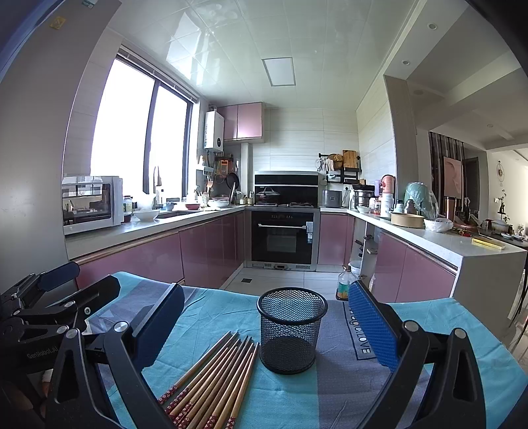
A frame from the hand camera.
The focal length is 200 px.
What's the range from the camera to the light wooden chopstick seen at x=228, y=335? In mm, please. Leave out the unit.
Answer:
291
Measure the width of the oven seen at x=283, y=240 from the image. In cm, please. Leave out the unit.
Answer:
86.1
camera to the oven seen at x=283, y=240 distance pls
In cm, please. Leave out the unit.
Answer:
248.9
